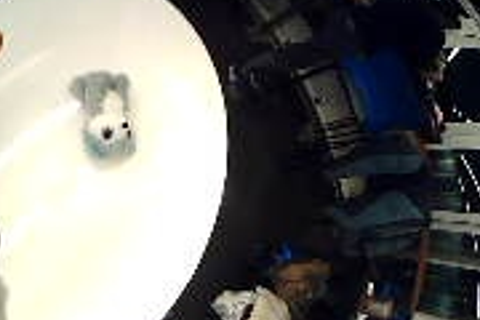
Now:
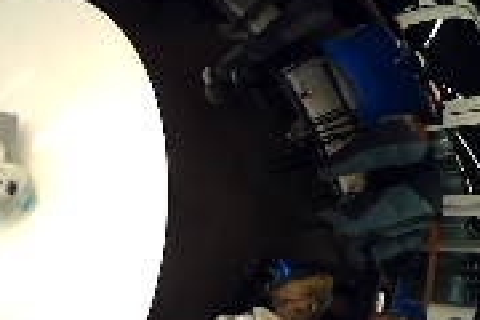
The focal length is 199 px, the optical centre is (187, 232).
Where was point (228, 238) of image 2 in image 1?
[237, 223]
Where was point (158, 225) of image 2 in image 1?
[218, 184]
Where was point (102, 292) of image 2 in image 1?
[175, 227]
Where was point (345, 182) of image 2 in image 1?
[346, 185]
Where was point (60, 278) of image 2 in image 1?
[146, 213]
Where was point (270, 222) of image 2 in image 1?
[275, 213]
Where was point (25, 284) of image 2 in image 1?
[116, 214]
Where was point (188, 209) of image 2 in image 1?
hidden
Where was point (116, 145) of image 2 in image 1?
[194, 122]
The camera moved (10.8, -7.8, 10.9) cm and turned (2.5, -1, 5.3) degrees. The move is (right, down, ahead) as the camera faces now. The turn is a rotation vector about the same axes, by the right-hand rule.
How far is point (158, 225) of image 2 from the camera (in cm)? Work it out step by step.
In image 1: (218, 184)
Lens distortion: small
Corrected for the turn = (218, 184) rotated by (-2.5, 1, -5.3) degrees = (217, 190)
Disparity in x = 217 - 158 = 59 px
Pixels from centre = 217 - 187 = 30 px
Depth = (focal length · move right - pixels from centre · move ahead) / disparity = (199 · 10.8 - 30 · 10.9) / 59 = (2149.2 - 327) / 59 = 1822.2 / 59 = 30.9 cm
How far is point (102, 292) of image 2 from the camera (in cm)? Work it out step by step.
In image 1: (175, 227)
Lens distortion: too large to triangulate
Estimated depth ≈ 26.9 cm
